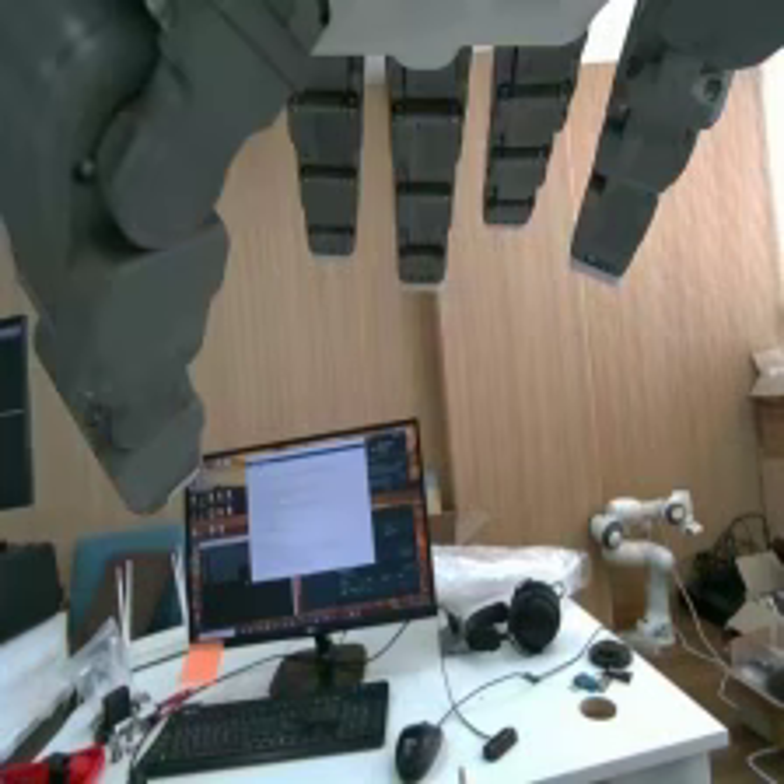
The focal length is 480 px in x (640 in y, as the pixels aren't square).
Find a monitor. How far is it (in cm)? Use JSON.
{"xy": [306, 537], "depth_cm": 104.4}
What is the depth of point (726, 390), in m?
2.77
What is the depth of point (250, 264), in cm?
260.4
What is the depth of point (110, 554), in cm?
239.1
